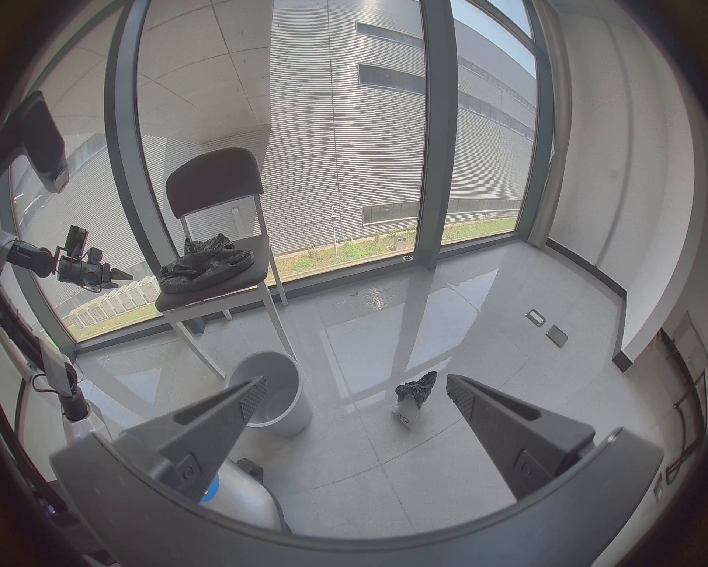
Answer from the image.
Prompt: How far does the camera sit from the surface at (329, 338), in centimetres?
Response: About 85.6 cm

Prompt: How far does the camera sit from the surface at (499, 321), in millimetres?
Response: About 858 mm

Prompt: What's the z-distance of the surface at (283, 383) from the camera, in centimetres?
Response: About 61.4 cm

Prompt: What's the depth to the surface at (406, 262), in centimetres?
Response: About 125.3 cm

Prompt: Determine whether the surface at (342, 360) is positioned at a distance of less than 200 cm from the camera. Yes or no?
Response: Yes

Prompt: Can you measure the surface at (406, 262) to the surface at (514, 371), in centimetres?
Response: About 88.9 cm

